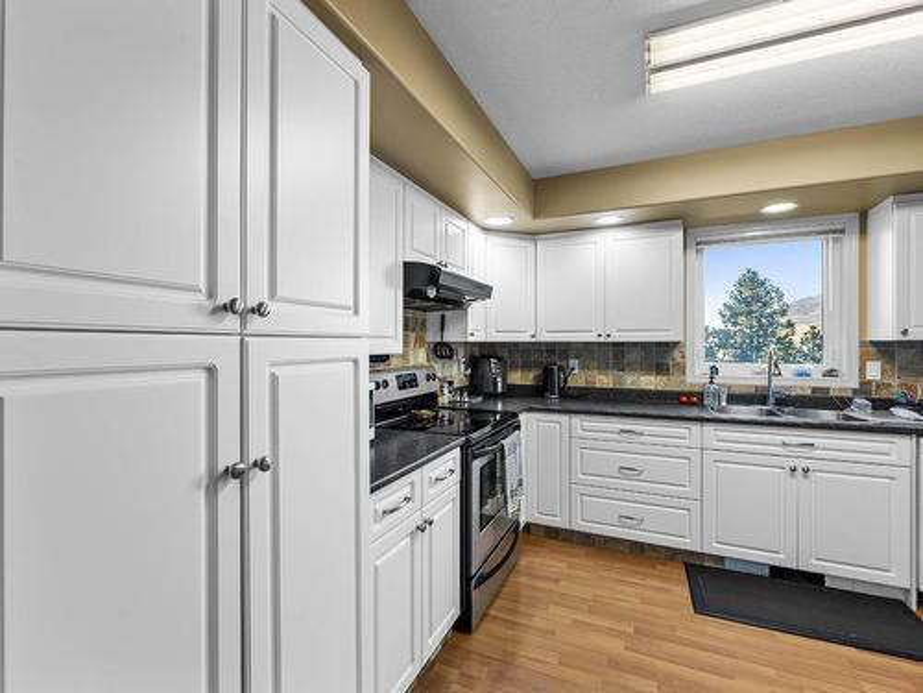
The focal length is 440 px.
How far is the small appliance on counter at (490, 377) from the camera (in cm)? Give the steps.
Opposite edges: (488, 354), (488, 396)
Real size ≈ 32.0 cm
Apparent size = 396 - 354 = 42 px
Depth = focal length * real size / apparent size = 440 * 32.0 / 42 = 335.2 cm
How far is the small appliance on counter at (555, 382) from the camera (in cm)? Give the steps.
Opposite edges: (555, 362), (555, 399)
Real size ≈ 28.6 cm
Apparent size = 399 - 362 = 37 px
Depth = focal length * real size / apparent size = 440 * 28.6 / 37 = 340.1 cm
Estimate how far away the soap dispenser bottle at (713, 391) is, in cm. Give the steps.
Opposite edges: (713, 364), (713, 412)
Real size ≈ 31.9 cm
Apparent size = 412 - 364 = 48 px
Depth = focal length * real size / apparent size = 440 * 31.9 / 48 = 292.4 cm
